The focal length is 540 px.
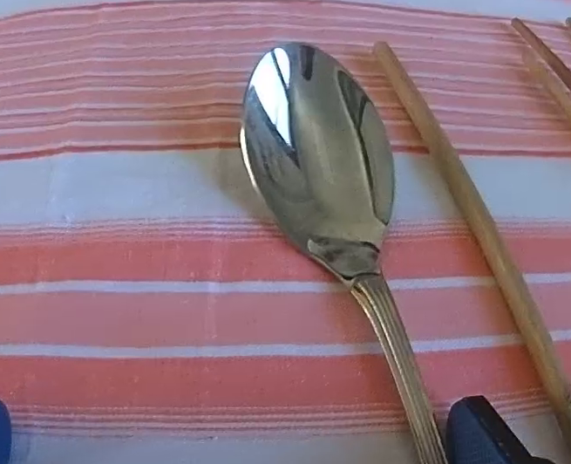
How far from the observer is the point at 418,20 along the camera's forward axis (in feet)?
0.658

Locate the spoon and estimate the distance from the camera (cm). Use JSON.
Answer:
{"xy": [320, 163], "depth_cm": 13.4}

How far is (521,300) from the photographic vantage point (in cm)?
12.9

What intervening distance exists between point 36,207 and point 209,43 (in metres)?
0.085

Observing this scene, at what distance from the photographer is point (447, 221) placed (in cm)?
14.4

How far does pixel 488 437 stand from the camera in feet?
0.300

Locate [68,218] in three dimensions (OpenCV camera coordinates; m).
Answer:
(-0.057, -0.004, 0.134)

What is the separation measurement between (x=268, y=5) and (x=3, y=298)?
0.144 m

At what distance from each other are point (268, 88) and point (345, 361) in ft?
0.233

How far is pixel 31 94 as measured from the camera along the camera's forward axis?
160 millimetres

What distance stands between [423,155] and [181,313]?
8.5 centimetres

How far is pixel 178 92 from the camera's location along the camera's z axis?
16.4cm

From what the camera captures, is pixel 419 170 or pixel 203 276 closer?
pixel 203 276

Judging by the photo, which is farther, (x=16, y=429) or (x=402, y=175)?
(x=402, y=175)

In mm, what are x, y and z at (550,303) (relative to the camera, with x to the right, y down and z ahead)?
(72, 18, 131)

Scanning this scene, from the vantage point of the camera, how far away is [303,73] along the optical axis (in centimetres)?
14.0

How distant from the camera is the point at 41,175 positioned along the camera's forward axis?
142 mm

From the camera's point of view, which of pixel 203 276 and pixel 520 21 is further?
pixel 520 21
